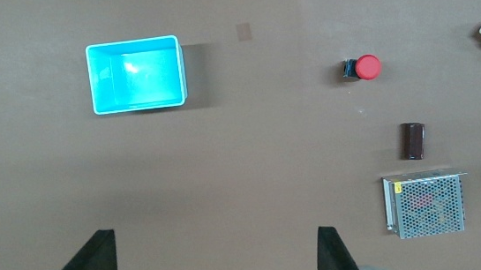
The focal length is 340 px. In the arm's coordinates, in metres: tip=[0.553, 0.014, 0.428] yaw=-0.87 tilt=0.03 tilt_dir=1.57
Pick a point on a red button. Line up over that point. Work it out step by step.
Red button: at (367, 65)
Spot straight below the gripper: (241, 125)
Gap right in the picture ≈ 0.198 m
Gap up in the picture ≈ 0.098 m
Picture right, in the arm's axes = (cos(yaw), sin(yaw)) = (cos(-0.87), sin(-0.87)) = (0.645, -0.764)
Picture up, in the arm's axes = (-sin(yaw), cos(yaw)) = (0.764, 0.645)
Move = gap right · picture right + gap up · picture up = 0.198 · (0.645, -0.764) + 0.098 · (0.764, 0.645) = (0.203, -0.088) m
Target = tip + move = (0.553, 0.014) + (0.203, -0.088) = (0.756, -0.074) m
Distance to move = √(0.203² + (-0.088)²) = 0.221 m
Lined up before moving (within 0.02 m)? 0.221 ≥ 0.02, so no
